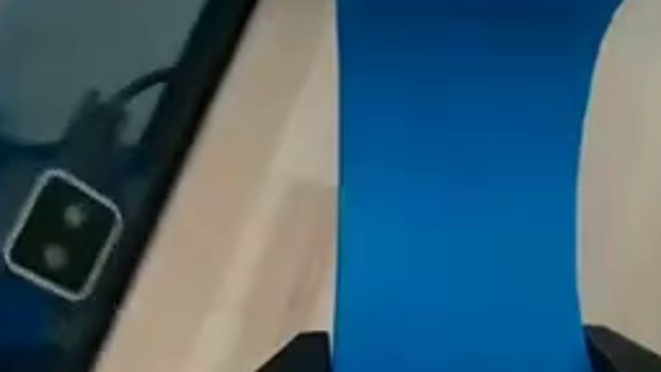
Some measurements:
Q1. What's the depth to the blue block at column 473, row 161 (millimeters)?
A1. I'd say 100 mm.

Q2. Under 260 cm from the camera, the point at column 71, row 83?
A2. Yes

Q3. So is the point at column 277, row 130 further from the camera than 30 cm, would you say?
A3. Yes

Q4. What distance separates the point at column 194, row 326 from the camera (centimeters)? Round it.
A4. Depth: 33 cm.

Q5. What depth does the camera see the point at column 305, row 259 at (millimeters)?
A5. Estimated at 323 mm.

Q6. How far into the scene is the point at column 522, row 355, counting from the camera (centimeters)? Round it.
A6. Maybe 9 cm.

